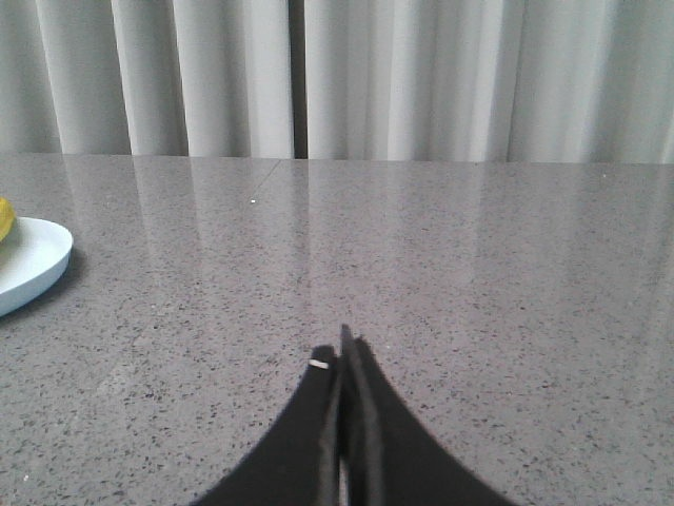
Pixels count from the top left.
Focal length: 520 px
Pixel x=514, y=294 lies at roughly 358 millimeters from the camera.
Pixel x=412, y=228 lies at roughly 480 millimeters from the camera.
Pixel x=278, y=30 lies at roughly 689 millimeters from the camera.
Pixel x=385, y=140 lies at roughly 728 millimeters from the camera.
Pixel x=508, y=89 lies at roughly 687 millimeters from the camera.
